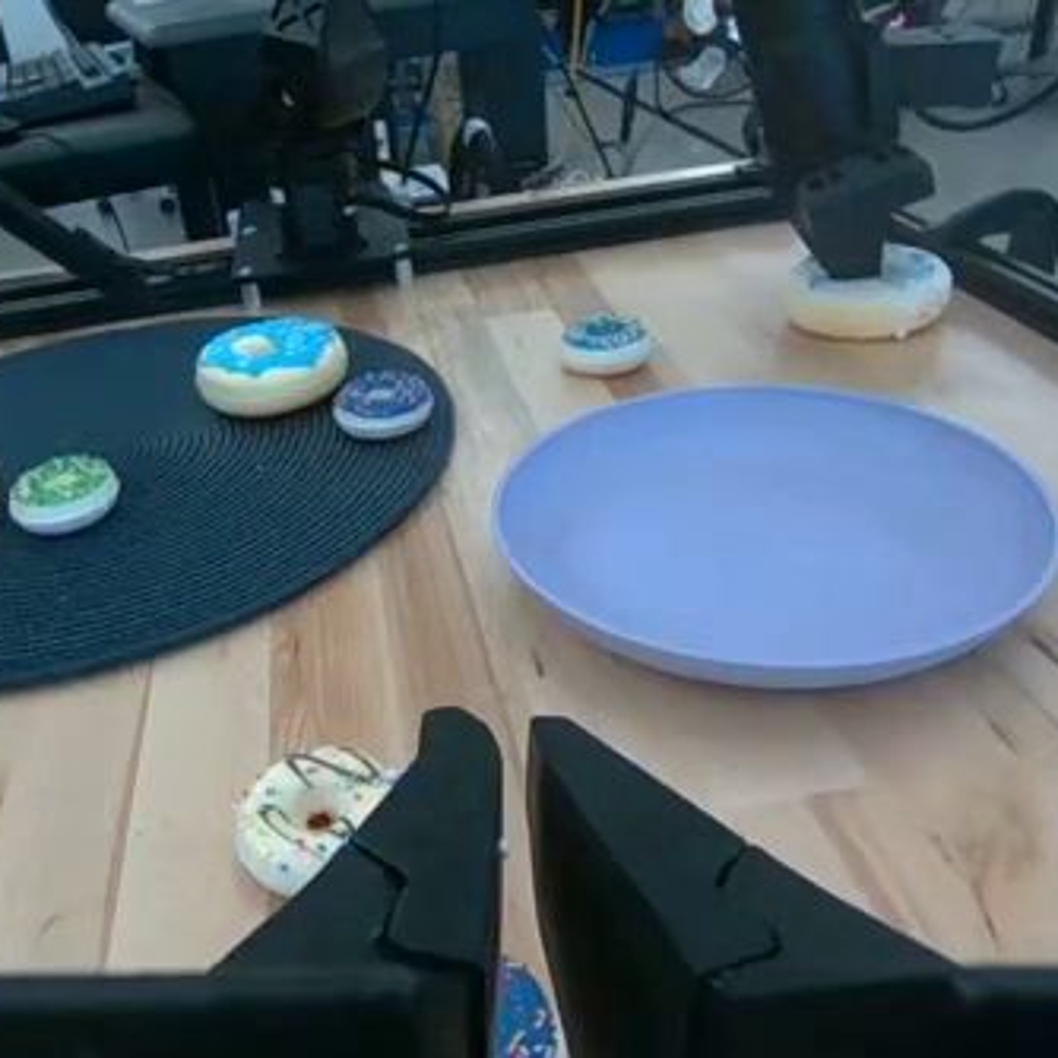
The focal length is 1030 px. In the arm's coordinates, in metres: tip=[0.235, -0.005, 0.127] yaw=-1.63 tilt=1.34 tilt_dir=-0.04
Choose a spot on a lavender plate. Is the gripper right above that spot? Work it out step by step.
Lavender plate: pixel (777, 536)
Going straight down, the gripper lands: below the picture
Gap right in the picture ≈ 0.119 m
Gap up in the picture ≈ 0.256 m
Picture right, in the arm's axes = (cos(yaw), sin(yaw)) = (cos(-1.63), sin(-1.63)) = (-0.059, -0.998)
Picture up, in the arm's axes = (-sin(yaw), cos(yaw)) = (0.998, -0.059)
Move = gap right × picture right + gap up × picture up = 0.119 × (-0.059, -0.998) + 0.256 × (0.998, -0.059) = (0.248, -0.134) m
New position = tip + move = (0.235, -0.005) + (0.248, -0.134) = (0.483, -0.139) m
Length of the move = √(0.248² + (-0.134)²) = 0.282 m
Lined up (within 0.02 m)? 0.282 ≥ 0.02, so no
